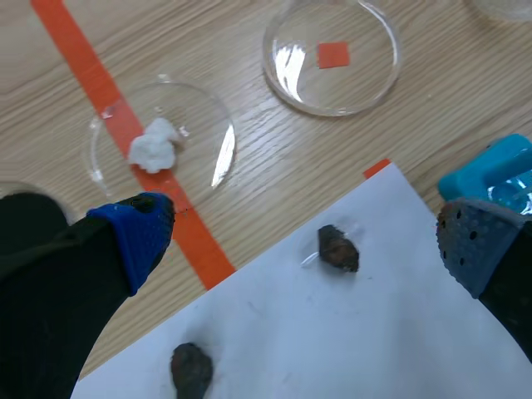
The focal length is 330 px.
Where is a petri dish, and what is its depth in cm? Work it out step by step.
Pixel: (331, 54)
Opposite edges: (263, 58), (401, 58)
Apparent size = 401 − 263 = 138 px
True size ≈ 9.4 cm
Depth = focal length × true size / apparent size = 330 × 9.4 / 138 = 22.5 cm
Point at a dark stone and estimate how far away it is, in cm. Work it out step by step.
Pixel: (337, 248)
Opposite edges: (338, 229), (338, 268)
Apparent size = 268 − 229 = 39 px
True size ≈ 2.1 cm
Depth = focal length × true size / apparent size = 330 × 2.1 / 39 = 17.8 cm
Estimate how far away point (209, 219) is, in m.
0.20
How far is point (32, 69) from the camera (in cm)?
22.2
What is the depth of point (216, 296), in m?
0.18
